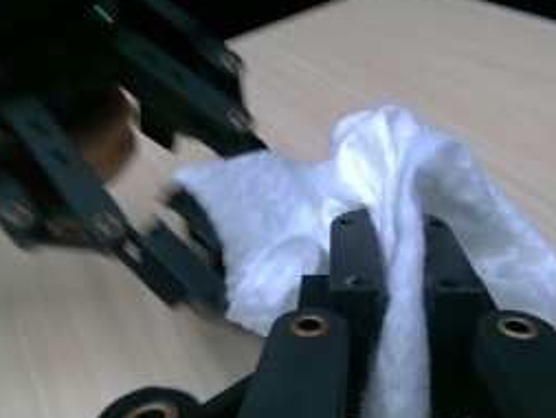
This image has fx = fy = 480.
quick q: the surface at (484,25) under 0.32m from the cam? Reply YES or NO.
NO
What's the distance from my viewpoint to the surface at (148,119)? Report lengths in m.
0.194
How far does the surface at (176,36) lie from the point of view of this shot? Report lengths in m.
0.169
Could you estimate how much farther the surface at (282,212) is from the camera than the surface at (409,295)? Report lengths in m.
0.040
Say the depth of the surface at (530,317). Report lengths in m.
0.066
